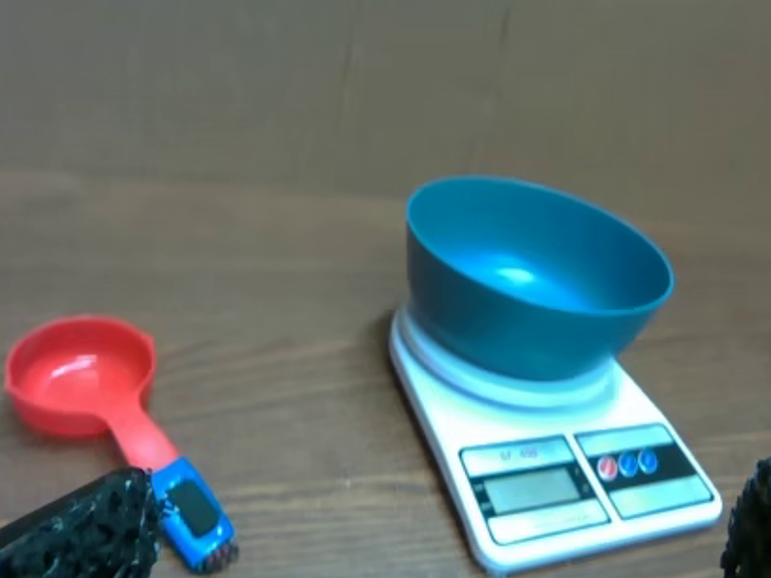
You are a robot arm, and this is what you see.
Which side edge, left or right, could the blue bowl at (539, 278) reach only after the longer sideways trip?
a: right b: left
b
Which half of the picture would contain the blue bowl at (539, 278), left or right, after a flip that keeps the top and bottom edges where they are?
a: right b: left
b
